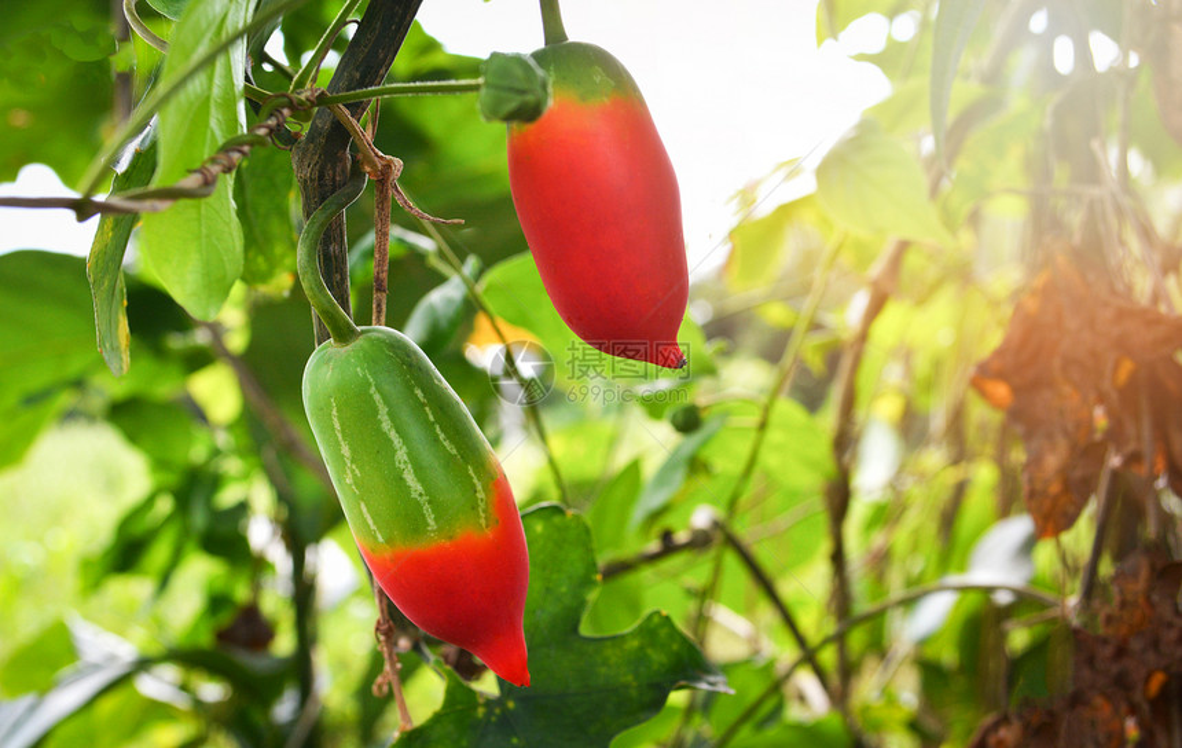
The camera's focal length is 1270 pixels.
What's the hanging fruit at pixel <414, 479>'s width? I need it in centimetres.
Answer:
2.2cm.
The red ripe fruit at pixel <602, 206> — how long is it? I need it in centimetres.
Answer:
4.4cm.
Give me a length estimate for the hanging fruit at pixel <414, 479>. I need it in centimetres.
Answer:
7.0cm.
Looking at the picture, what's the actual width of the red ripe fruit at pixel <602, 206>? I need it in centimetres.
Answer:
2.2cm.
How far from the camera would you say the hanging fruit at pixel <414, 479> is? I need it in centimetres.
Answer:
17.4cm.
